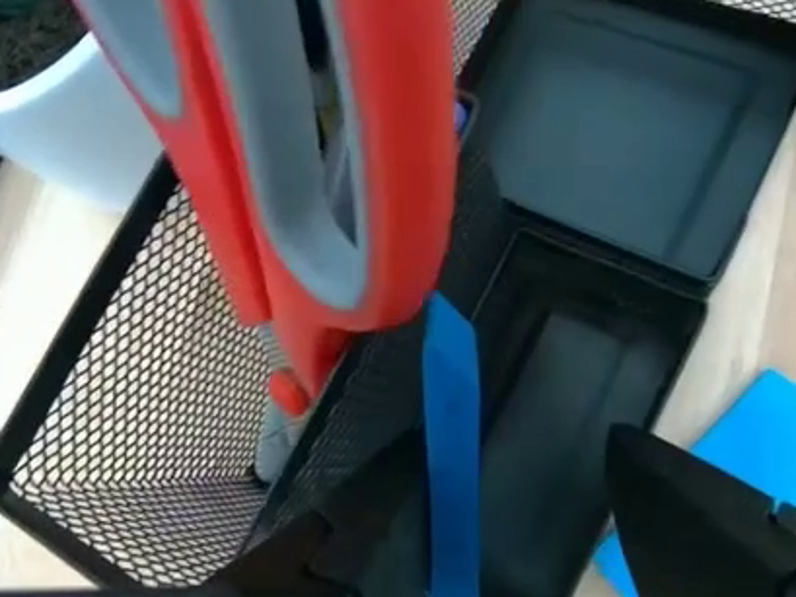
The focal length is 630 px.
Splitting the photo down the middle, which half would be wrong to throw away if the part of the black organizer at (629,115) is needed, left or right?
=> right
Where, left or right, would the black organizer at (629,115) be in a top-bottom flipped copy of the picture?
=> right
